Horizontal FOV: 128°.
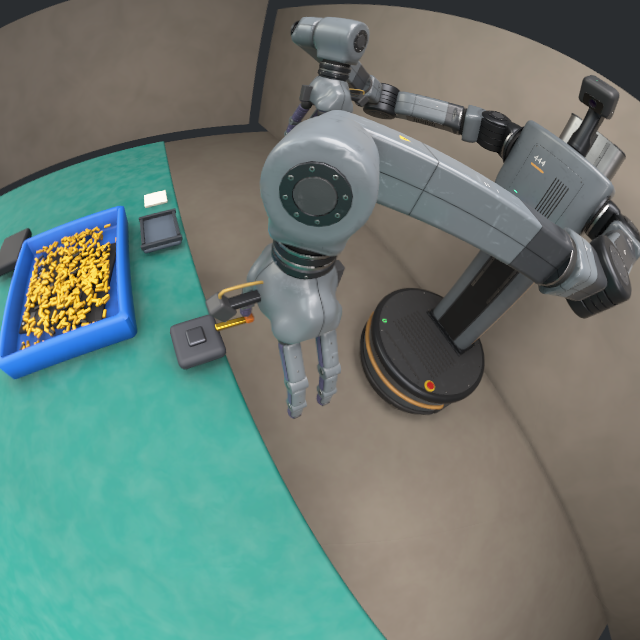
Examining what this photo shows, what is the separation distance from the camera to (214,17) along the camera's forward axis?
162.3 centimetres

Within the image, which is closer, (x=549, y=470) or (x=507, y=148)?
(x=507, y=148)

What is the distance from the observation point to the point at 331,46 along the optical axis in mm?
328

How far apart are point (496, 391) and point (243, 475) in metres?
1.568

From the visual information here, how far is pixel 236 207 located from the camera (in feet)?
6.083

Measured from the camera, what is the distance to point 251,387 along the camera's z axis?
116.0cm

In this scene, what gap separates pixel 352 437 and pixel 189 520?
0.915 meters

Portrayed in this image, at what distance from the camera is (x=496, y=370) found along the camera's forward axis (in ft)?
4.574

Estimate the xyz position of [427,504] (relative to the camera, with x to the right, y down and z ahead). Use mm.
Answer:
(463, 794, 993)

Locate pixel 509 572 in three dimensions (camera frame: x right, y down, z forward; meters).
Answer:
(0.941, 1.254, 0.790)

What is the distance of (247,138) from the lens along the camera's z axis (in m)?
2.679

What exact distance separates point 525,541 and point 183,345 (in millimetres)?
1774

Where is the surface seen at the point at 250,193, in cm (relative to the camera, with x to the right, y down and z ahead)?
(-53.0, -96.5, 199.2)

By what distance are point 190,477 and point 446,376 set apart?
1.030 m

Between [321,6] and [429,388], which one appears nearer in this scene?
[429,388]

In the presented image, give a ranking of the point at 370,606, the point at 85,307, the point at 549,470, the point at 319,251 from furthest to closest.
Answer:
the point at 549,470 > the point at 370,606 > the point at 85,307 > the point at 319,251

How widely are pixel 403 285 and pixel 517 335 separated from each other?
2.510 ft

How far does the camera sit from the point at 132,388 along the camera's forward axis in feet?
1.241

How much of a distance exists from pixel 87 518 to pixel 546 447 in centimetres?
189.2

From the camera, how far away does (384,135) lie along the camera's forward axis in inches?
7.83

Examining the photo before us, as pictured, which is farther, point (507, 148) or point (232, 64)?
point (232, 64)

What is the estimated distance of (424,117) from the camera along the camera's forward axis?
0.643 m

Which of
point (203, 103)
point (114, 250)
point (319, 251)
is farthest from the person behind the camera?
point (203, 103)
